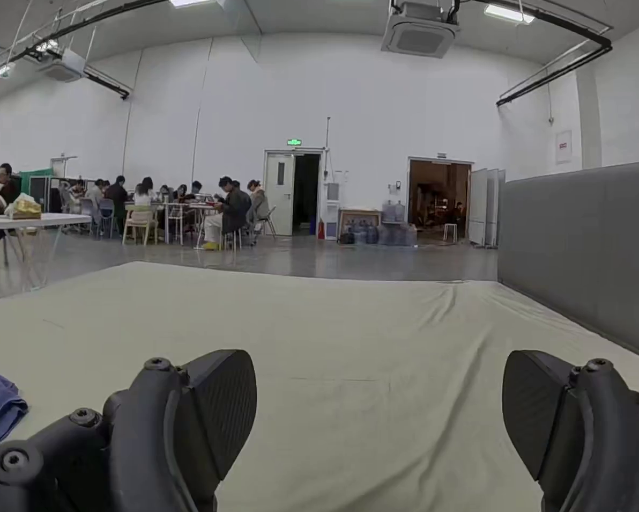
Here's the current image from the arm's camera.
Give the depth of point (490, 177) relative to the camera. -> 5.83 metres
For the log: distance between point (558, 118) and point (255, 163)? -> 8.15 metres
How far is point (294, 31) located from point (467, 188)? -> 6.20 metres
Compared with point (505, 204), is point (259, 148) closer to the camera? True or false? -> false
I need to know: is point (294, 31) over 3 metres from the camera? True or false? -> true
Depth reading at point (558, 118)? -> 5.81 metres
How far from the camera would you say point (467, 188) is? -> 7.00 metres
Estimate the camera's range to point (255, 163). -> 7.16 metres
